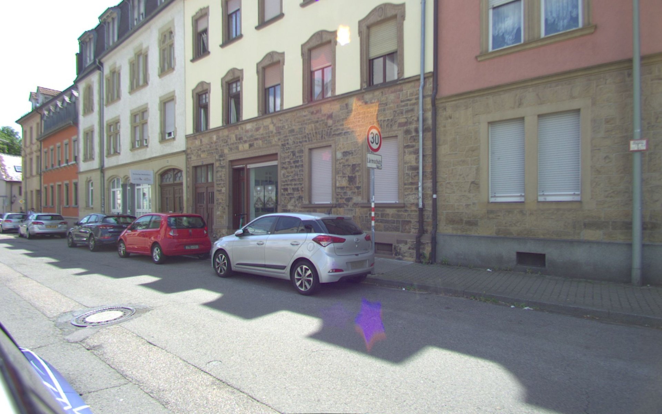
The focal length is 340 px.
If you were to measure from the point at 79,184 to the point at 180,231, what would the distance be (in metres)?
21.3

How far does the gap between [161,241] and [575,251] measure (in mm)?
10041

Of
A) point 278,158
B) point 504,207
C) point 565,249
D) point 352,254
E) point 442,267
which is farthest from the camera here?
point 278,158

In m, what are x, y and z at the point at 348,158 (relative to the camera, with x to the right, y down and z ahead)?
(0.69, -1.40, 10.42)

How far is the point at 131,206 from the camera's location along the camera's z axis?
2054 cm

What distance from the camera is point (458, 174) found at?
839 cm

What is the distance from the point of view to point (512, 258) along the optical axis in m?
7.57

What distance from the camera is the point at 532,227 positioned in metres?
7.40

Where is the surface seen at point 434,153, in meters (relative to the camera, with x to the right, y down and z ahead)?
(2.71, -1.28, 8.57)

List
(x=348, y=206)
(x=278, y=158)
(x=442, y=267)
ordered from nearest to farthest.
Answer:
(x=442, y=267) → (x=348, y=206) → (x=278, y=158)

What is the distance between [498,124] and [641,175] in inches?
110

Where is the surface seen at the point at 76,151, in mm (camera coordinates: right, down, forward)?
(-19578, -4133, 27027)

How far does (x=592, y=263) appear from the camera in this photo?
672cm

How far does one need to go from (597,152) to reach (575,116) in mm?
918

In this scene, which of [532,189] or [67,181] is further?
[67,181]

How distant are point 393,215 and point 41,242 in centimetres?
1865

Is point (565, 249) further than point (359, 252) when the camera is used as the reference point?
Yes

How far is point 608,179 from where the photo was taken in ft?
21.7

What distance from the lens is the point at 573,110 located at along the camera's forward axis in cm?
703

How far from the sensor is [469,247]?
8149 millimetres

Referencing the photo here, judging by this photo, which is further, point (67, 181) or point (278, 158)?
point (67, 181)

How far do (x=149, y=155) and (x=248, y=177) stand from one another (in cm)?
839

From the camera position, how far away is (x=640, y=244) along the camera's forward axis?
6118 millimetres
